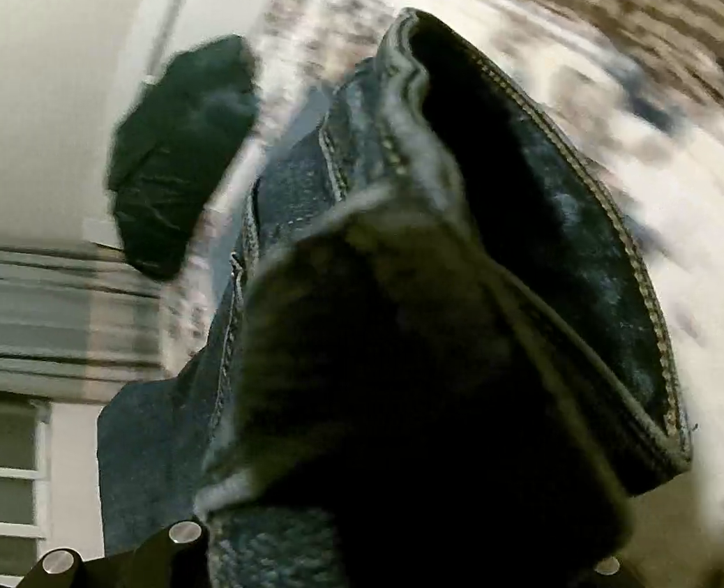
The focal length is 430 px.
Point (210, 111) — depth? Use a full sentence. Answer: Measured from the camera, point (210, 111) is 1.058 meters away.
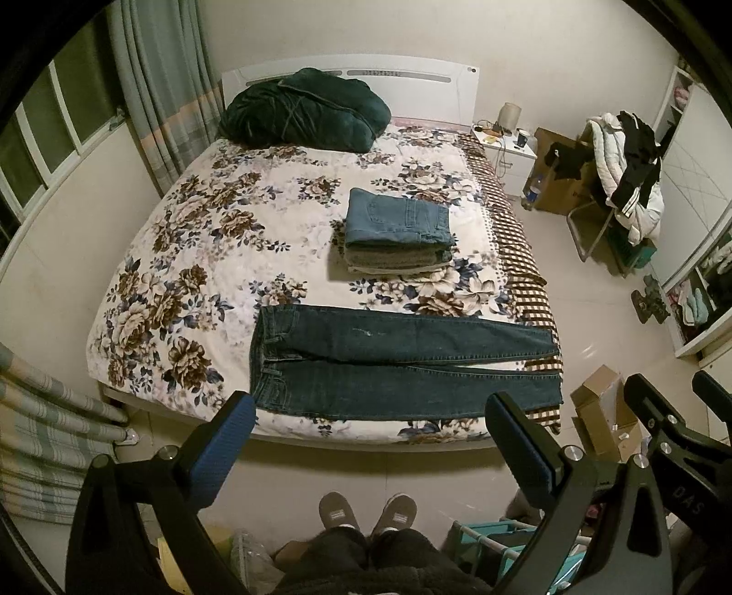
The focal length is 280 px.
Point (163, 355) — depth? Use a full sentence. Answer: Measured from the camera, point (163, 355) is 0.715 meters away.
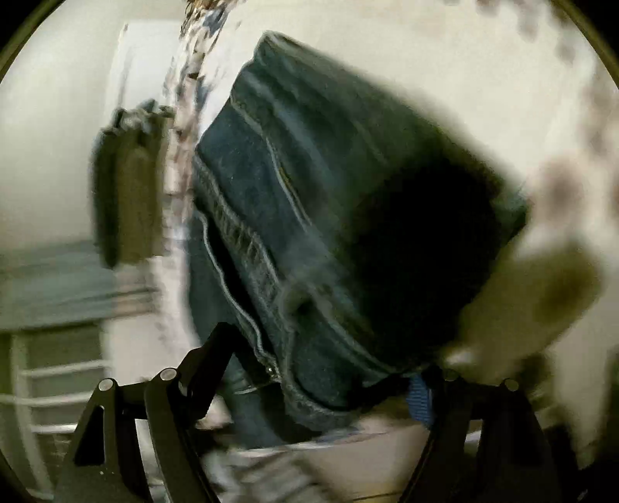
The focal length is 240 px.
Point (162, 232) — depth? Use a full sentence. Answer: Measured from the camera, point (162, 232) is 0.482 meters away.
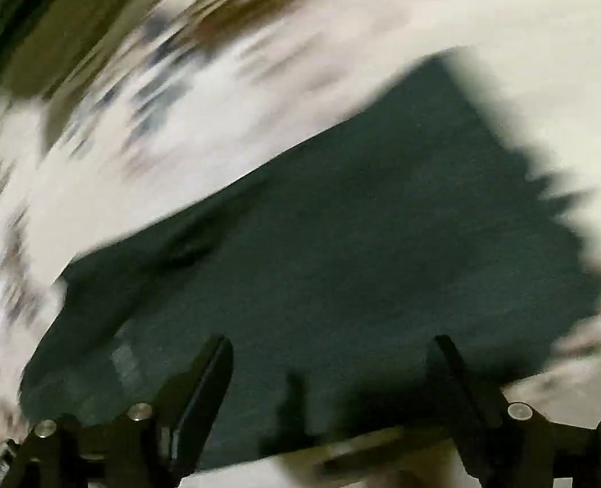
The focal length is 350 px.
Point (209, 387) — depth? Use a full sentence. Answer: Measured from the camera, point (209, 387) is 0.099 meters away.
